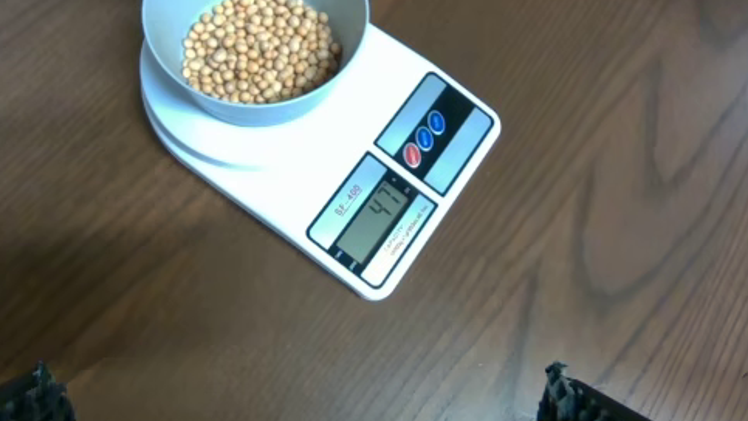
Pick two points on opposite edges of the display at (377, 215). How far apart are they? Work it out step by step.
Physical span ~ 5.2 cm
Endpoints: (348, 255), (397, 189)
Span in the image = sqrt((397 - 348)**2 + (255 - 189)**2) = 82 px
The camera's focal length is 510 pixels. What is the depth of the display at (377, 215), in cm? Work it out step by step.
Distance from the camera = focal length * physical span / span in the image = 510 * 5.2 / 82 = 32.3 cm
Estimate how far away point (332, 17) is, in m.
0.302
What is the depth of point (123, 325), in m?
0.298
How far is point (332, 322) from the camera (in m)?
0.304
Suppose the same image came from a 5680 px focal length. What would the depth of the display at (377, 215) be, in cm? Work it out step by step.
Distance from the camera = focal length * physical span / span in the image = 5680 * 5.2 / 82 = 360.2 cm
